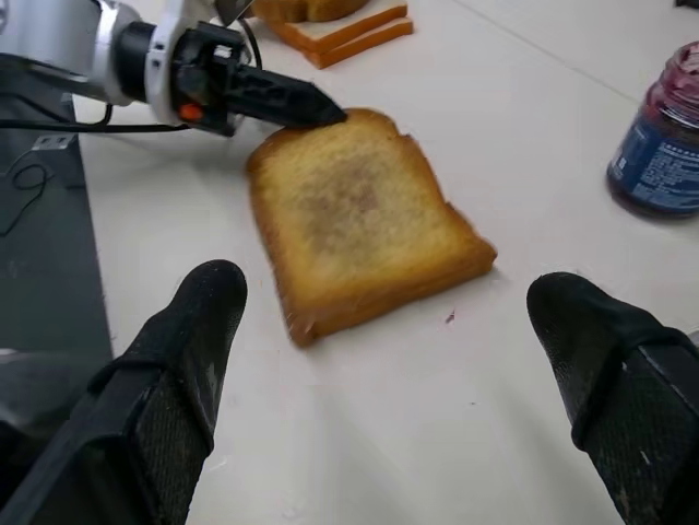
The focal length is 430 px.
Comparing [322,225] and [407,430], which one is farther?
[322,225]

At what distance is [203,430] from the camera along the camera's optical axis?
75 mm

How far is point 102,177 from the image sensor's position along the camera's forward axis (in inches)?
12.53

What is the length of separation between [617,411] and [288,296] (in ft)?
0.565

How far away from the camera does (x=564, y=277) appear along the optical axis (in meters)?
0.094

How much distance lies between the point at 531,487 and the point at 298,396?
4.19 inches

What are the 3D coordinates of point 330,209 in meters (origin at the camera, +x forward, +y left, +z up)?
(0.250, 0.009, 0.031)

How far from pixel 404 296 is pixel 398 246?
2.7cm

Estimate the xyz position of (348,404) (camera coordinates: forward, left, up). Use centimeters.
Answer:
(20.2, -0.2, -6.6)

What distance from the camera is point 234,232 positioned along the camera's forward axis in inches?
10.81

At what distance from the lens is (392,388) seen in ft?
0.669

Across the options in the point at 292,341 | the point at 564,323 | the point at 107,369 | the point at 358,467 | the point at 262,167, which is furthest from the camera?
the point at 262,167

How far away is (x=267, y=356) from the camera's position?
221 mm

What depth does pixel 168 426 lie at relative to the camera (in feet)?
0.209

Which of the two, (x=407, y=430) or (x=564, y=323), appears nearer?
(x=564, y=323)

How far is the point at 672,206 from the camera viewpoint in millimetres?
243

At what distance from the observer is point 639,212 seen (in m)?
0.257

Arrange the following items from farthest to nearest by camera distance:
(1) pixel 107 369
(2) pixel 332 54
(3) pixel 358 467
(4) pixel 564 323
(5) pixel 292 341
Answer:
(2) pixel 332 54
(5) pixel 292 341
(3) pixel 358 467
(4) pixel 564 323
(1) pixel 107 369

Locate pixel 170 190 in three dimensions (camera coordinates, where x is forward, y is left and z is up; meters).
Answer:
(0.302, 0.123, 0.051)

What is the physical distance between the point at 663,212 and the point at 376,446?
8.33 inches

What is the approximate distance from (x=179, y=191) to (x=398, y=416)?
0.694 feet

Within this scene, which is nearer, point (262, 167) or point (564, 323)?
point (564, 323)

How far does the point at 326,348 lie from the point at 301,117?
5.97 inches
